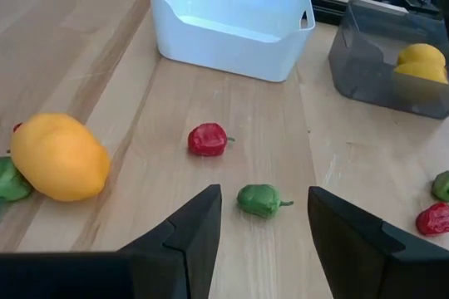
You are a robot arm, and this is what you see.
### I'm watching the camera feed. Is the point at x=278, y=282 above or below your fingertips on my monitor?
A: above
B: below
B

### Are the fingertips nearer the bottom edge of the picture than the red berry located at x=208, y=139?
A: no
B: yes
B

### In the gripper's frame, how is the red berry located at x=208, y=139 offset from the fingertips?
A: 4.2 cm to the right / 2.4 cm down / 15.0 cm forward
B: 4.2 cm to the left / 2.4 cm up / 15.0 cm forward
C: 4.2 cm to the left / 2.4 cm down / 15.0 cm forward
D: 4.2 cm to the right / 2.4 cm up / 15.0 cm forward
C

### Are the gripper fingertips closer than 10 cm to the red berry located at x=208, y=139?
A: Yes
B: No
B

